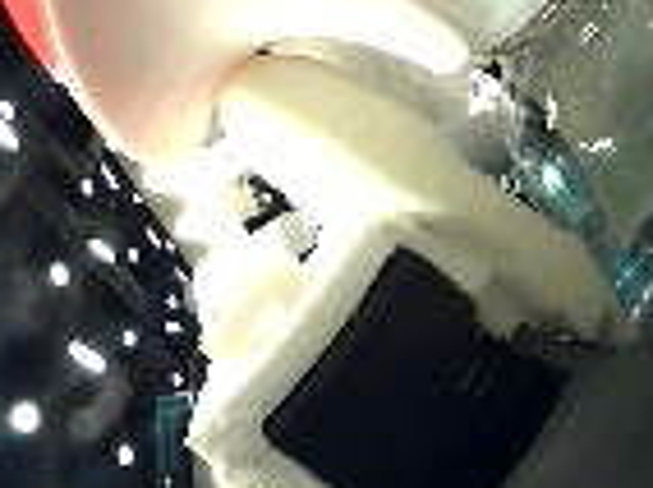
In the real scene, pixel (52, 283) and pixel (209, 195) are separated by 3.3 meters, point to point.
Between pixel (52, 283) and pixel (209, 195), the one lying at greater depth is pixel (209, 195).
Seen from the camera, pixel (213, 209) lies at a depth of 6.3 meters.
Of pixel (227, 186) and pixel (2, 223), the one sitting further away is pixel (227, 186).
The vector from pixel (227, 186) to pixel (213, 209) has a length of 0.6 meters.
